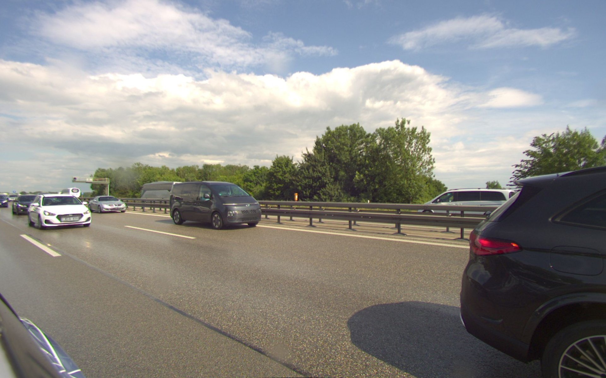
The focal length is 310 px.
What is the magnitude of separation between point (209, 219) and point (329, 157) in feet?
122

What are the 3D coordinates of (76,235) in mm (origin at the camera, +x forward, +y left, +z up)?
(11368, 8005, -1668)

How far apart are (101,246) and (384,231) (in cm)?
957

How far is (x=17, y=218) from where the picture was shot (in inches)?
793

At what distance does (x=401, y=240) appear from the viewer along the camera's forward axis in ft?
30.6

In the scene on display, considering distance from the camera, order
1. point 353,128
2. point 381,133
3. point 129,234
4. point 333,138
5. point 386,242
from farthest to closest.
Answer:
point 333,138 → point 353,128 → point 381,133 → point 129,234 → point 386,242

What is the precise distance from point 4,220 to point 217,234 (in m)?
15.7

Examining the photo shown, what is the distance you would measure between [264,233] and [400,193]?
32.9 metres

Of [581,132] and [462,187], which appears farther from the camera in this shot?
[581,132]

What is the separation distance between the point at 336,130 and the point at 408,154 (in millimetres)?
12087

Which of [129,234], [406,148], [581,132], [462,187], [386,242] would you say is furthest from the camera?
[406,148]

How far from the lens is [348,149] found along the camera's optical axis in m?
48.9

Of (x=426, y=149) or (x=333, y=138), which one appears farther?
(x=333, y=138)

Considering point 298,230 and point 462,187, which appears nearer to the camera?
point 462,187

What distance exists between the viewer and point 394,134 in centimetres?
4128

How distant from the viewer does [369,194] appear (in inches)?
1602

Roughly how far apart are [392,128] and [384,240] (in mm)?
34678

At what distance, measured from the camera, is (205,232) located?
38.3 ft

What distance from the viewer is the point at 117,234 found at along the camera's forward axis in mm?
11480

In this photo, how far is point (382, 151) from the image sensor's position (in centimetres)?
4431

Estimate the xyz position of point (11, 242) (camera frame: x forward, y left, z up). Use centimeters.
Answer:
(994, 905, -168)

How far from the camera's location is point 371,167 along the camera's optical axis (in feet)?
142

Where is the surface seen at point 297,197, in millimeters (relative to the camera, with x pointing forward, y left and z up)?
(41394, 105, -1179)
